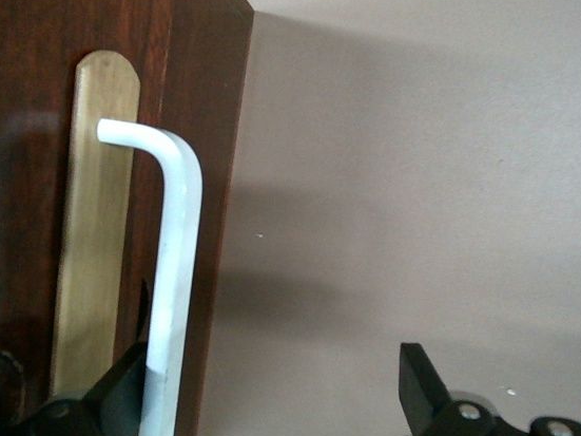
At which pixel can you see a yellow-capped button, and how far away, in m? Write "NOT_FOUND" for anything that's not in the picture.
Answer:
NOT_FOUND
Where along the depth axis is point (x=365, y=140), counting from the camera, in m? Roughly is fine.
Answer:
I'd estimate 0.26 m.
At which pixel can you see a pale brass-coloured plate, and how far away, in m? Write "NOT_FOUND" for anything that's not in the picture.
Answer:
(x=94, y=216), 0.14 m
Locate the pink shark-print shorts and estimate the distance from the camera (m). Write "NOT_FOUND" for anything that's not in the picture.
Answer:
NOT_FOUND
